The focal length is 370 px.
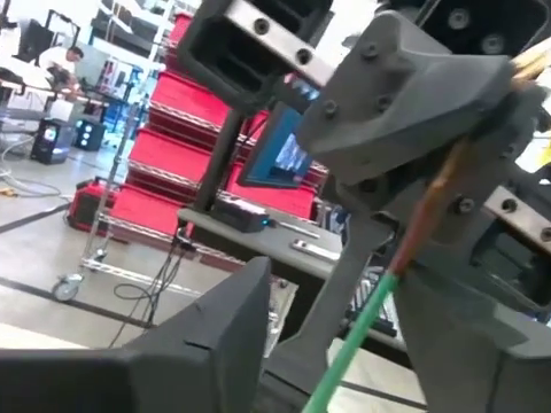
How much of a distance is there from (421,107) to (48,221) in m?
3.387

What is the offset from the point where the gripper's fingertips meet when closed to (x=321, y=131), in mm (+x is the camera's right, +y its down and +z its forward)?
(0, -47, 24)

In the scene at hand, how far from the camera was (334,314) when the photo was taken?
450 millimetres

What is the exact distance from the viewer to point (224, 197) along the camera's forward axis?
0.979 m

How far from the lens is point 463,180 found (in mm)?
85

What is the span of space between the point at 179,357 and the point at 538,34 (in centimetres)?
18.1

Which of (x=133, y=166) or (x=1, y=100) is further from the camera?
(x=1, y=100)

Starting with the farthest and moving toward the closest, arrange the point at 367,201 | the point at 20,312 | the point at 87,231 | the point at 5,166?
the point at 5,166 → the point at 87,231 → the point at 20,312 → the point at 367,201

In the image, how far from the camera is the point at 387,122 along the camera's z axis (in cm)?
9.9

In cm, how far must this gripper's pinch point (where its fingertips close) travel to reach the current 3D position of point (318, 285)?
79.0

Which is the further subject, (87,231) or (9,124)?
(9,124)

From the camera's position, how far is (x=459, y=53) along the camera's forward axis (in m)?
0.157

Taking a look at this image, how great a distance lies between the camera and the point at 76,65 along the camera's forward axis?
456.2cm

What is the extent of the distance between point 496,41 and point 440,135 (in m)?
0.108

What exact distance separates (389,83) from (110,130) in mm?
5331

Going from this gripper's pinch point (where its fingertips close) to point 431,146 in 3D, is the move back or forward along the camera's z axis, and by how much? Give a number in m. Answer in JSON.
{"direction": "back", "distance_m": 0.024}

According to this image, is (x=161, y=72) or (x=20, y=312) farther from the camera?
(x=161, y=72)

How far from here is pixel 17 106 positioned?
407.9cm

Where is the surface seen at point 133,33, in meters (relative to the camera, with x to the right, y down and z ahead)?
(-1.737, -2.127, 4.688)

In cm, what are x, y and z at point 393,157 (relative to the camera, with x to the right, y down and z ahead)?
(3.2, -1.3, 10.0)

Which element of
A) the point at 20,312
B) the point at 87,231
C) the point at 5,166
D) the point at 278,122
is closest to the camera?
the point at 278,122

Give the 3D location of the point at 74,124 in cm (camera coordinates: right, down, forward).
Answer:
(-246.9, -100.9, 472.1)

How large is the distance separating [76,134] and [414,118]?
5.416 metres

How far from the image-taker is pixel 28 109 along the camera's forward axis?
4216 mm

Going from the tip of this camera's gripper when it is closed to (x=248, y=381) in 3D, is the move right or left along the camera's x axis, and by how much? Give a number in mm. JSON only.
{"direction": "left", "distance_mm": 23}

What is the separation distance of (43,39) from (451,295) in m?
5.293

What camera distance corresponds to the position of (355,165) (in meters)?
0.119
